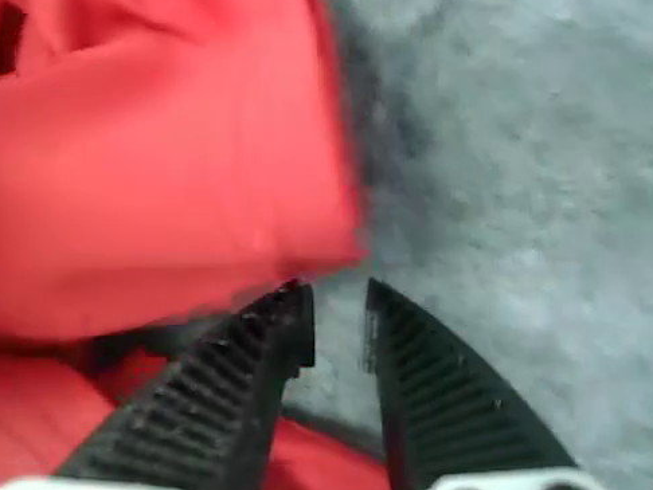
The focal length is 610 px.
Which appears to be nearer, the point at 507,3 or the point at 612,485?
the point at 507,3

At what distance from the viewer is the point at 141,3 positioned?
12.5cm

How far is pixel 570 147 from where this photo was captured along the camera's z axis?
0.13m

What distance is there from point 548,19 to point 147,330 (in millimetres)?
128

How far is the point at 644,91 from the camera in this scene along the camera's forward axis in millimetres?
128

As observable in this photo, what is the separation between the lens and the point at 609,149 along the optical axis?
0.436 feet

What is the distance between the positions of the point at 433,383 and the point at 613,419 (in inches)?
3.18

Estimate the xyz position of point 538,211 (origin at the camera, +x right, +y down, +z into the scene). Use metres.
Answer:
(0.049, -0.008, 0.140)

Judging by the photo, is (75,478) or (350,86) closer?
(75,478)

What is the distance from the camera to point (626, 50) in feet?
0.41

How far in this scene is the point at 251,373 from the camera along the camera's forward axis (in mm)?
108

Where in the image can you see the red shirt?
(133,175)

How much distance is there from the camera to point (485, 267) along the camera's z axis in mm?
148

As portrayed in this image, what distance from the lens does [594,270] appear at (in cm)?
14.3

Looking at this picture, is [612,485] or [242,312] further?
[612,485]

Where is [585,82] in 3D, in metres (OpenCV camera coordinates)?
(0.056, -0.035, 0.129)

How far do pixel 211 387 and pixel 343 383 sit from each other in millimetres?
70

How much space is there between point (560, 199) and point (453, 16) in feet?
0.16
